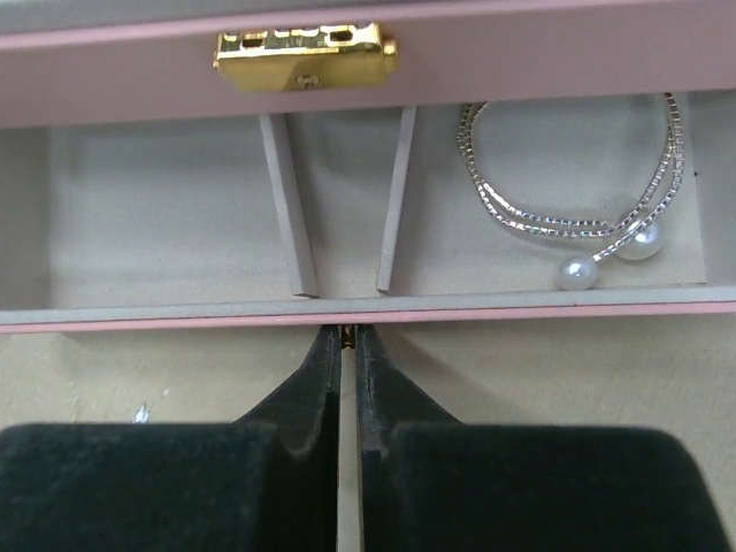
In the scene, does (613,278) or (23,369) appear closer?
(613,278)

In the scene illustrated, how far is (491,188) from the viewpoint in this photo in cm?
15.6

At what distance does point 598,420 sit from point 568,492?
5.48 inches

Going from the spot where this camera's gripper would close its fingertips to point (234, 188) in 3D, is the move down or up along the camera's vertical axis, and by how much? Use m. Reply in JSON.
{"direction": "up", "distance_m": 0.047}

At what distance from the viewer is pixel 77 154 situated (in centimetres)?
17.0

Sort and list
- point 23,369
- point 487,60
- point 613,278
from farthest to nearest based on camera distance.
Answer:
1. point 23,369
2. point 613,278
3. point 487,60

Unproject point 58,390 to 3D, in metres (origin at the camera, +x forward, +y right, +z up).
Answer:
(0.173, -0.111, -0.041)

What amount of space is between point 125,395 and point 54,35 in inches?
4.54

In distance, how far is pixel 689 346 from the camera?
15.8cm

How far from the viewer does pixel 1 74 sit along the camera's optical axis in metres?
0.113

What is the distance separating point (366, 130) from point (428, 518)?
0.143 m

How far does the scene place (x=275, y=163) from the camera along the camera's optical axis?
141mm

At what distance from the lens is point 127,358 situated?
170 mm

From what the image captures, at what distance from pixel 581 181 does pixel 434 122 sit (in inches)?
1.92

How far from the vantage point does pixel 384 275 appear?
0.142 m

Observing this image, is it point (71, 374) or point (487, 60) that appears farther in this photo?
point (71, 374)

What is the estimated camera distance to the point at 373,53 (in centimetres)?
9.8

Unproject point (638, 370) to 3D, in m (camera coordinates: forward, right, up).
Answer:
(0.157, 0.084, -0.030)

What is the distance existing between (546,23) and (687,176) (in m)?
0.084

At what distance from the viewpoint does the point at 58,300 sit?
0.544 feet

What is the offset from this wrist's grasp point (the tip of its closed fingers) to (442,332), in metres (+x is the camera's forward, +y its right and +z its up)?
(0.011, 0.029, 0.000)

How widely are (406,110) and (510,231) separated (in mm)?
50

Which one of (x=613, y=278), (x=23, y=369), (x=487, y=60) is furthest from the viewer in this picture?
(x=23, y=369)

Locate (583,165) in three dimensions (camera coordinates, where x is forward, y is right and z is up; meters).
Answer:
(0.156, 0.066, 0.034)

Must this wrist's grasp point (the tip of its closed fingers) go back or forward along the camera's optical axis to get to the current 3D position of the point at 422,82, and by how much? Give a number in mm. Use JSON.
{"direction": "back", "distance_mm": 31}

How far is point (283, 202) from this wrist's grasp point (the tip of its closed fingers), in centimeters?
4.3

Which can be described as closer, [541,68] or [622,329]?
[541,68]
